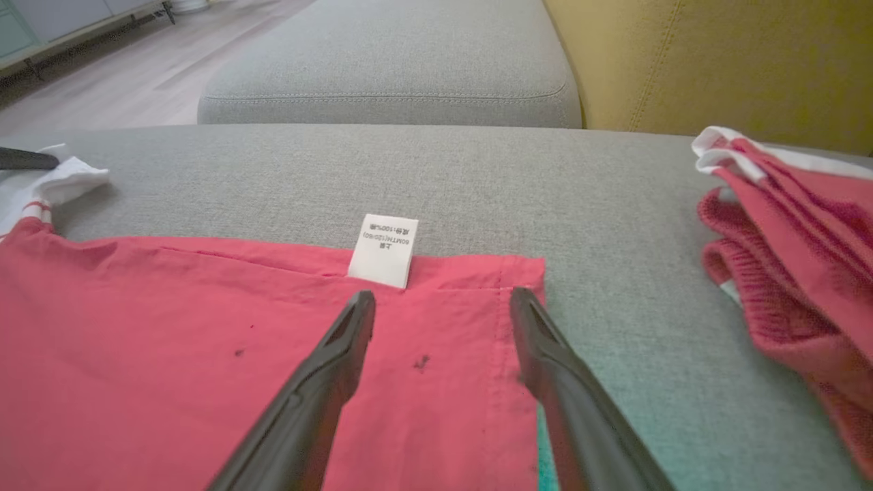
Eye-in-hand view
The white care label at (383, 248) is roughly 2.7 cm across.
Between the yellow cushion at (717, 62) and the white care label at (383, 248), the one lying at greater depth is the yellow cushion.
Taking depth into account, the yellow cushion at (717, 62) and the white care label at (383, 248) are 38.1 cm apart.
